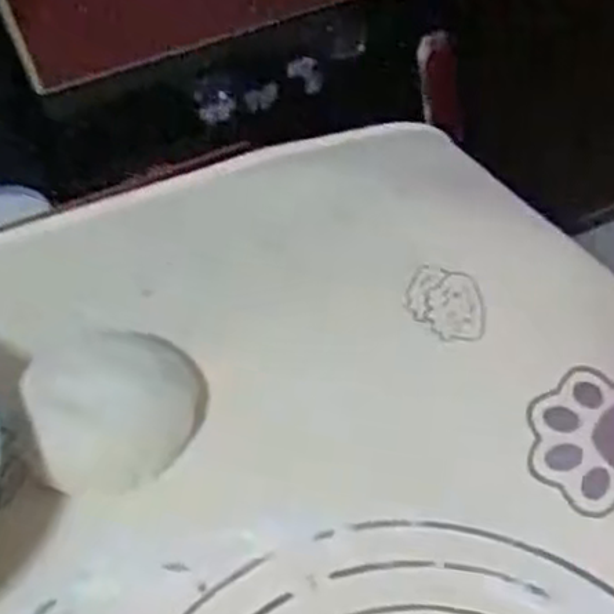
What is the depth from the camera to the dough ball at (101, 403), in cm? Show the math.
Edges: (20, 405), (207, 405)
Physical span across the view ≈ 9.1 cm
Span in pixels = 207 - 20 = 187 px
Focal length ≈ 980 px
Depth = focal length × physical span / span in pixels = 980 × 9.1 / 187 = 47.7 cm
